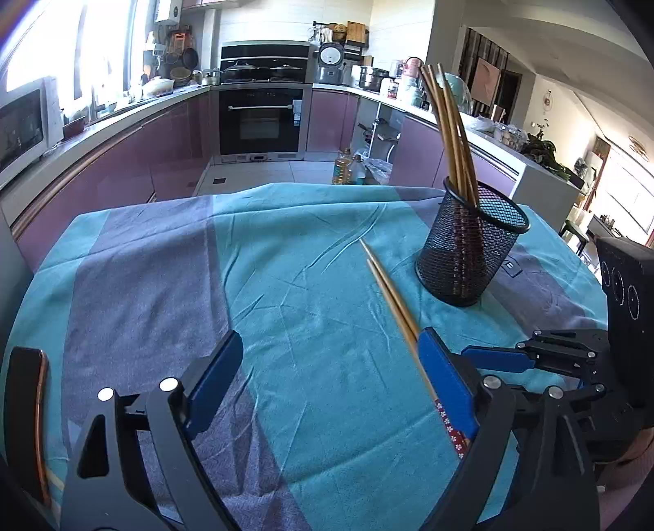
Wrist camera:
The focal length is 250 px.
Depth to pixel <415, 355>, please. 0.170 m
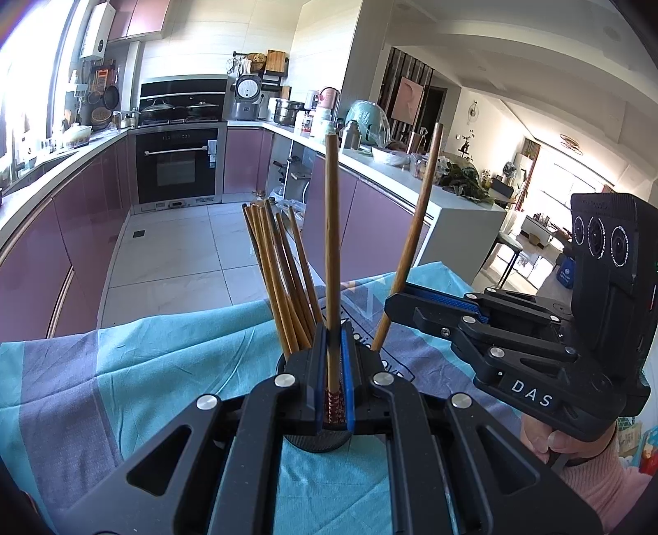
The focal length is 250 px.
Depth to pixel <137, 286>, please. 1.150 m
